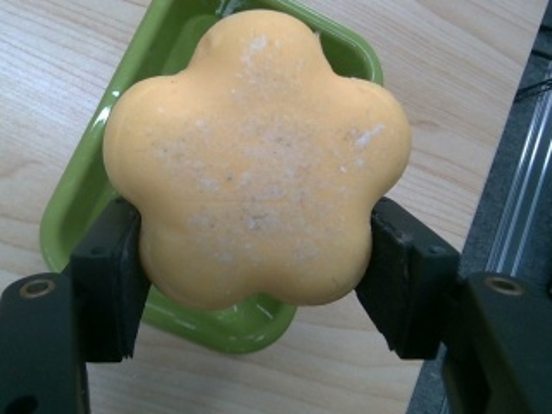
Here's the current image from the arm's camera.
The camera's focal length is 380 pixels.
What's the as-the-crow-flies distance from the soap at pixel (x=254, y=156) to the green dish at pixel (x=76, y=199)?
72 mm
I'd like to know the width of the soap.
62 mm
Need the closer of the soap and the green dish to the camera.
The soap
